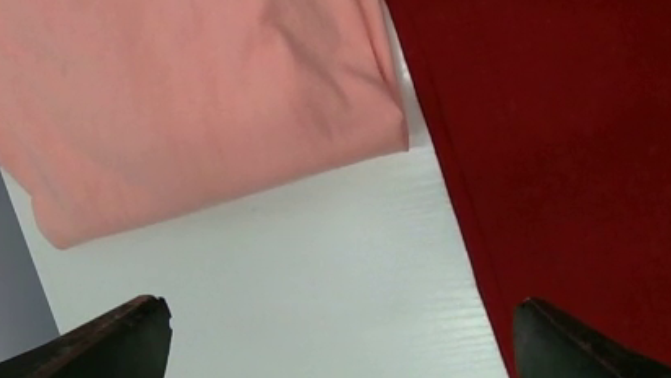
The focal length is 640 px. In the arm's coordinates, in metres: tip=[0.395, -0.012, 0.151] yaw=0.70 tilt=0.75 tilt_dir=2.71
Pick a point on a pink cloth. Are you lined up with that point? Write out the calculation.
Pink cloth: pixel (134, 21)
Spot straight below the gripper: (463, 206)
Gap right in the image ≈ -0.128 m
Gap up in the image ≈ 0.076 m
Image right, in the arm's axes = (cos(yaw), sin(yaw)) = (cos(0.70), sin(0.70)) = (0.765, 0.644)
Image up, in the arm's axes = (-sin(yaw), cos(yaw)) = (-0.644, 0.765)
Move = gap right * image right + gap up * image up = -0.128 * (0.765, 0.644) + 0.076 * (-0.644, 0.765) = (-0.147, -0.024) m
Goal = tip + move = (0.395, -0.012) + (-0.147, -0.024) = (0.248, -0.036) m
Distance to move = sqrt((-0.147)^2 + (-0.024)^2) = 0.149 m
Lined up (within 0.02 m)? 0.149 >= 0.02, so no
